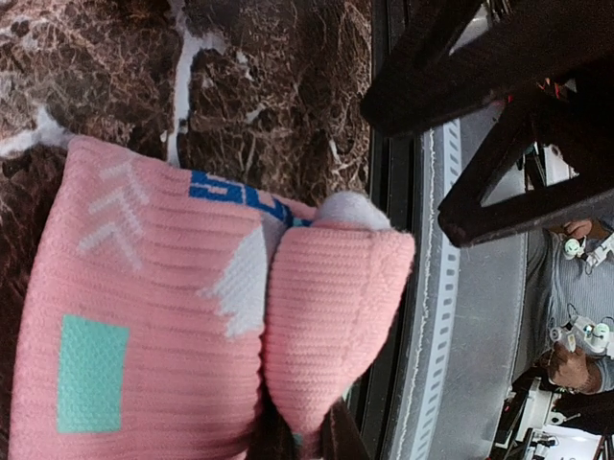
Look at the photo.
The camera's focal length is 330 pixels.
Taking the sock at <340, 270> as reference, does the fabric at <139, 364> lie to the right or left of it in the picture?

left

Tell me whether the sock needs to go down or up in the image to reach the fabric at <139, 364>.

down

